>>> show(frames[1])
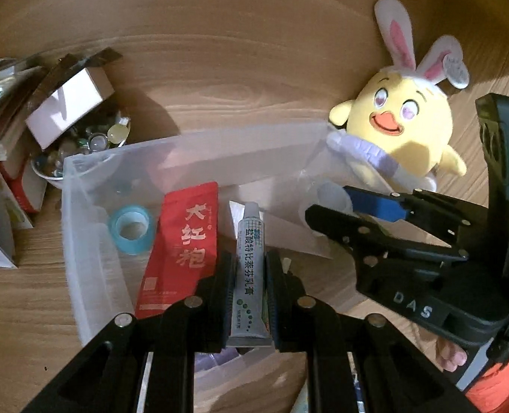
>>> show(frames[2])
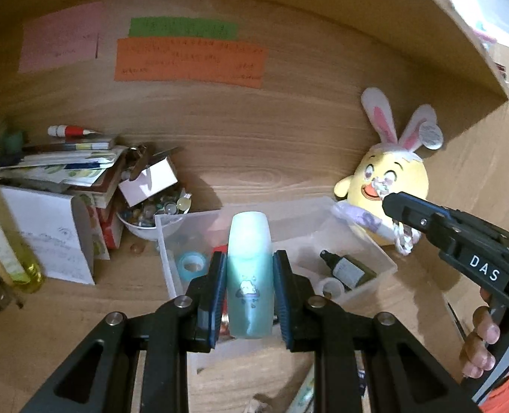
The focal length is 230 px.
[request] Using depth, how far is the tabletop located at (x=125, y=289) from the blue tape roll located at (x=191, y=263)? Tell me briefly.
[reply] About 9.2 cm.
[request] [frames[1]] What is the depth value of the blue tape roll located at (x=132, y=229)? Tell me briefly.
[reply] Roughly 17.2 cm from the viewpoint.
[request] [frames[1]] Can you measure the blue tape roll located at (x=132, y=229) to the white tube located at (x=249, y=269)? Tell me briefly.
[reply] Best guess: 11.7 cm.
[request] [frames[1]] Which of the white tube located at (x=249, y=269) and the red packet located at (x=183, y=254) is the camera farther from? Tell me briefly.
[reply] It's the red packet.
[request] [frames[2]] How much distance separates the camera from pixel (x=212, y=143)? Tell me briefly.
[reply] Roughly 33.3 cm.
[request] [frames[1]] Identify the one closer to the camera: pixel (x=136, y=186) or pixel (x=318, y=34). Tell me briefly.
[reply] It's pixel (x=136, y=186).
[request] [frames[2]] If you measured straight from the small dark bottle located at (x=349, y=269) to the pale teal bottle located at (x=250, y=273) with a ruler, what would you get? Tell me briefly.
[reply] ~21.2 cm
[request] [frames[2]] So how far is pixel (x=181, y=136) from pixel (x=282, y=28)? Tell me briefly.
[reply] Close to 21.6 cm.
